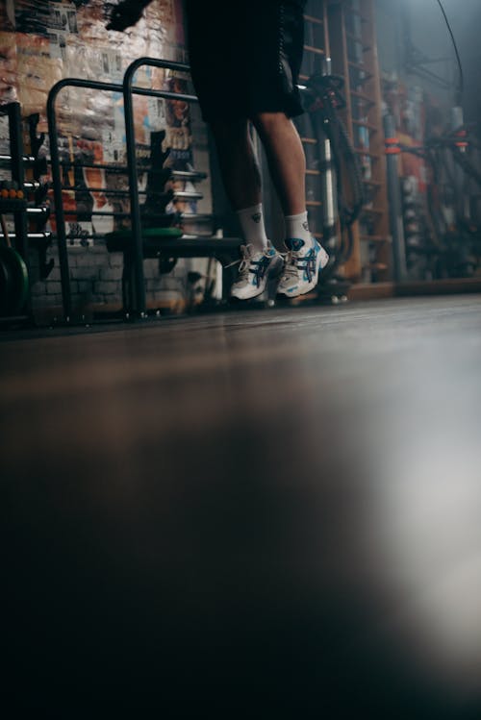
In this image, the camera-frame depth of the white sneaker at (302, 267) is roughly 3004 millimeters.
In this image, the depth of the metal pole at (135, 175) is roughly 4539 millimeters.
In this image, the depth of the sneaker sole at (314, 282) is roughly 3011 millimeters.
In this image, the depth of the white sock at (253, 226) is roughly 3055 millimeters.
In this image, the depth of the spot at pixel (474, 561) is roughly 1241 millimeters.
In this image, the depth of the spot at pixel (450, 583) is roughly 1230 millimeters.
